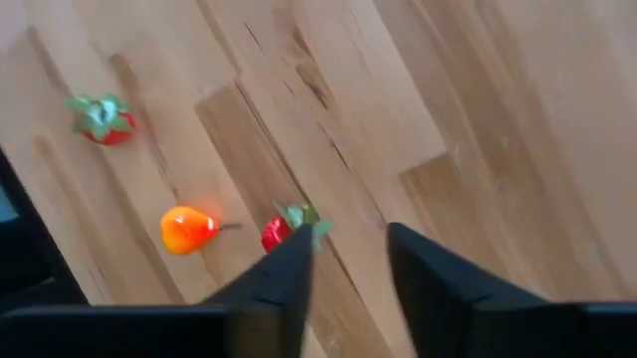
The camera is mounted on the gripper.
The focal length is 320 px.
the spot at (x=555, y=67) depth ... 15.8 cm
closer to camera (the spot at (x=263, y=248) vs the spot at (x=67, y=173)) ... The spot at (x=263, y=248)
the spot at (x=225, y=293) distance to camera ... 6.1 cm
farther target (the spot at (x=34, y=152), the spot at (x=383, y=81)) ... The spot at (x=34, y=152)
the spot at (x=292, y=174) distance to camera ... 20.3 cm
